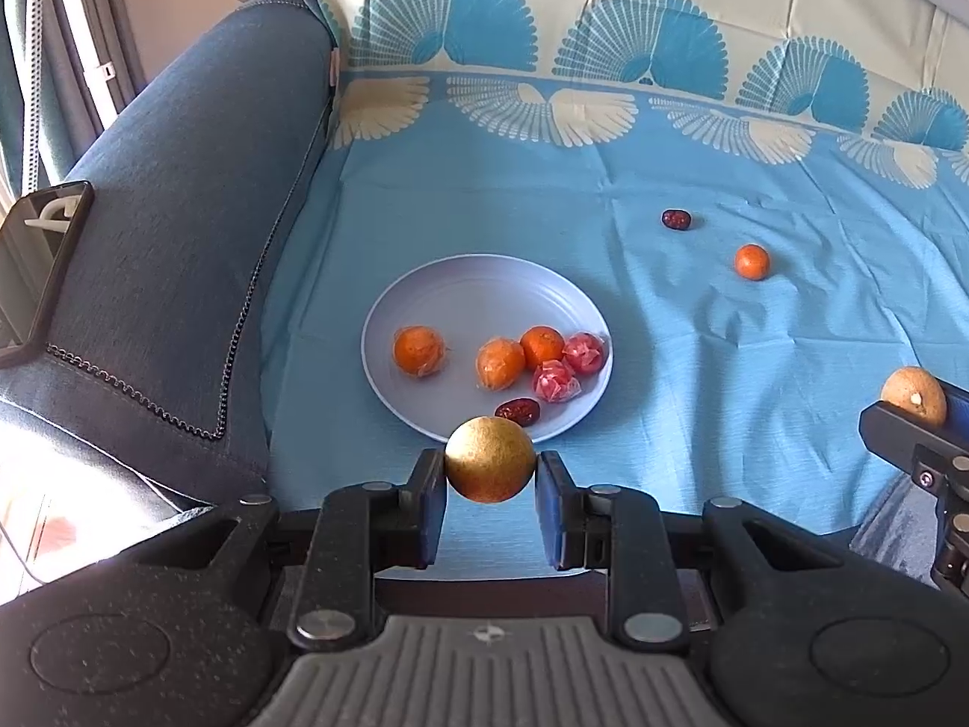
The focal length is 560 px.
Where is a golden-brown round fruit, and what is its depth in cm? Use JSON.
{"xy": [491, 451], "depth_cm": 13.8}
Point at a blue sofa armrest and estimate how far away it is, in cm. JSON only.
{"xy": [150, 367], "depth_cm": 28.6}
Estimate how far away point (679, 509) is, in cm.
35.6
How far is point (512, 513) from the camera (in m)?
0.368
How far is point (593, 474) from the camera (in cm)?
38.5
